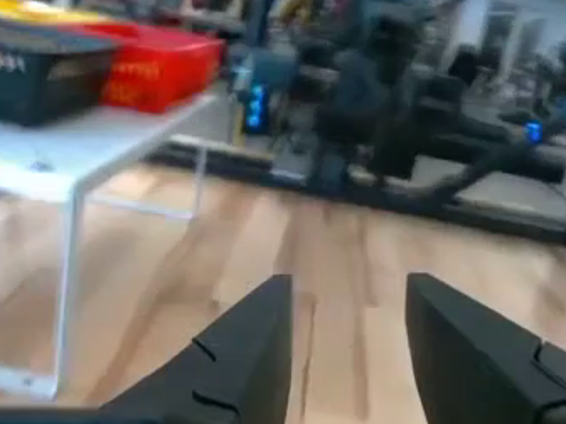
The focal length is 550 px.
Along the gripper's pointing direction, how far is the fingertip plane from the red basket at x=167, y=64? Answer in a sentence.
Ignoring sideways offset, the red basket at x=167, y=64 is ahead of the fingertips along the gripper's pointing direction by 33.5 centimeters.
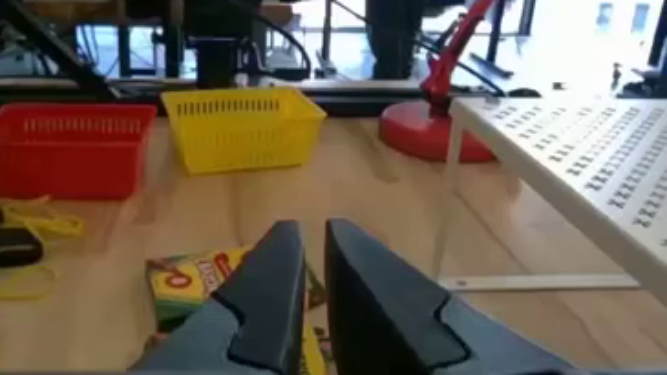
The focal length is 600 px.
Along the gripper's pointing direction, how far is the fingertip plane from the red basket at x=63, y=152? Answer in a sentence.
Ignoring sideways offset, the red basket at x=63, y=152 is ahead of the fingertips along the gripper's pointing direction by 37.7 centimeters.
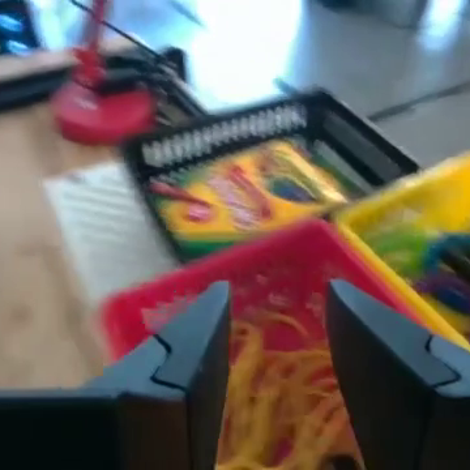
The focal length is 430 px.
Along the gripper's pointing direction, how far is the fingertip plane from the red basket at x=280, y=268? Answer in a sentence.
Ignoring sideways offset, the red basket at x=280, y=268 is ahead of the fingertips along the gripper's pointing direction by 9.6 centimeters.
